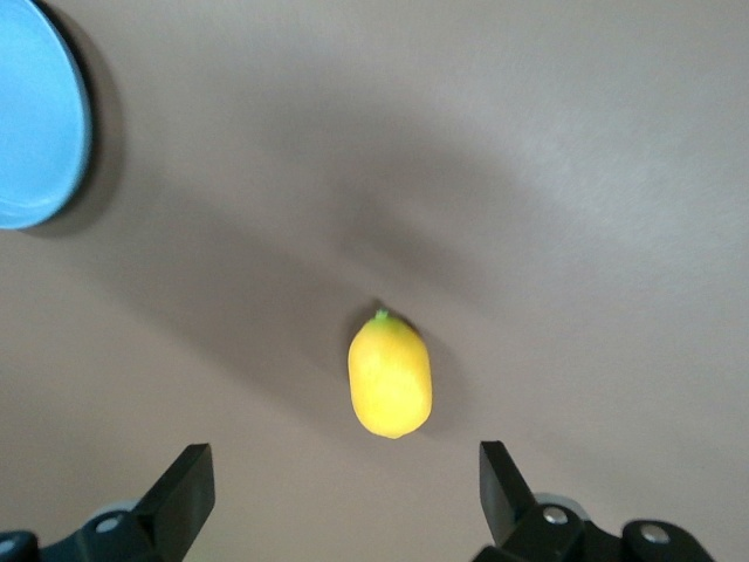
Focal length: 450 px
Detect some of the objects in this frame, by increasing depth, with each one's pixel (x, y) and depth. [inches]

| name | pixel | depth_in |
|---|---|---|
| yellow lemon | [390, 371] | 11.8 |
| blue plate | [46, 132] | 14.4 |

